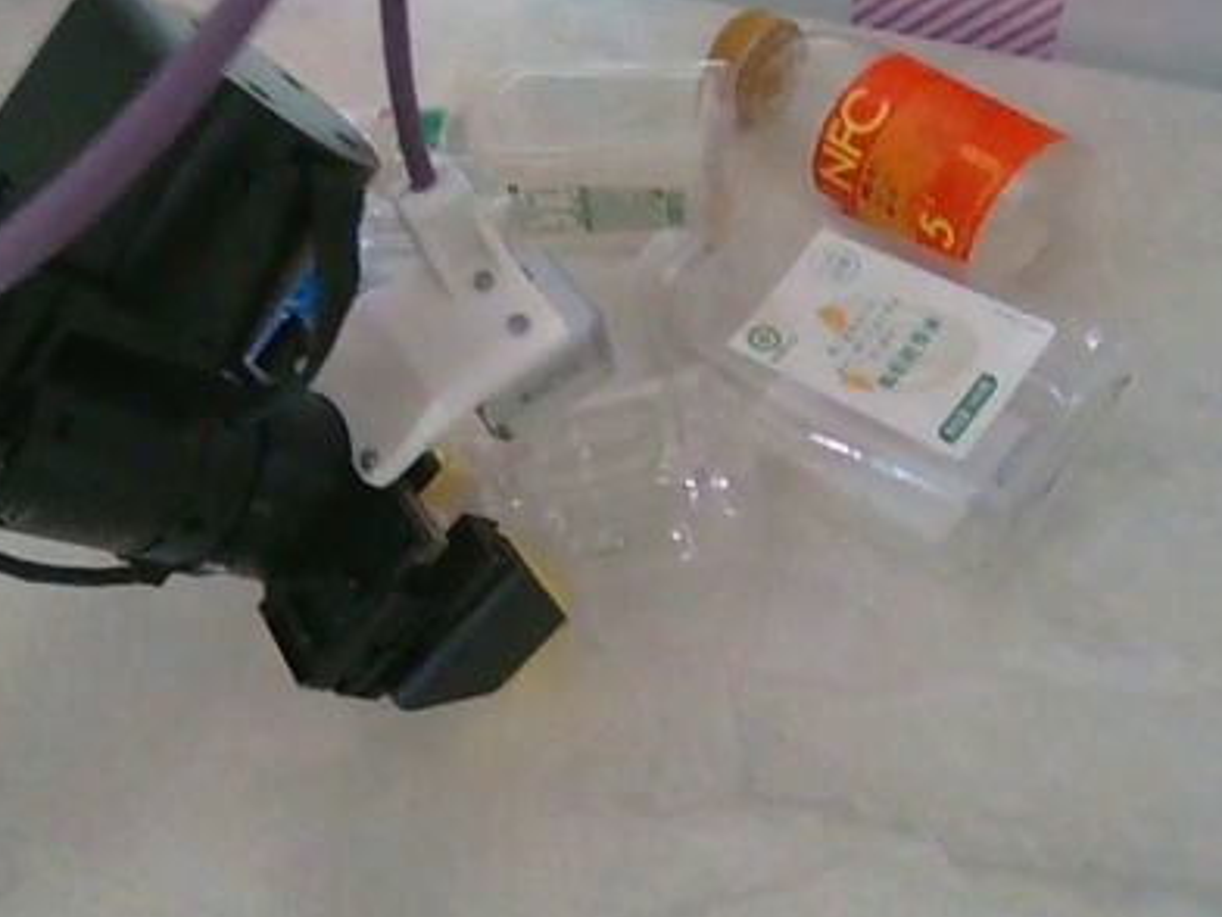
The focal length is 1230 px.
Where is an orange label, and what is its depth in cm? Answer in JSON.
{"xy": [918, 154], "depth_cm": 43.1}
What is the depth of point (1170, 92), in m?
0.49
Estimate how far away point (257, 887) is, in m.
0.41
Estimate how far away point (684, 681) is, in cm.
41.3
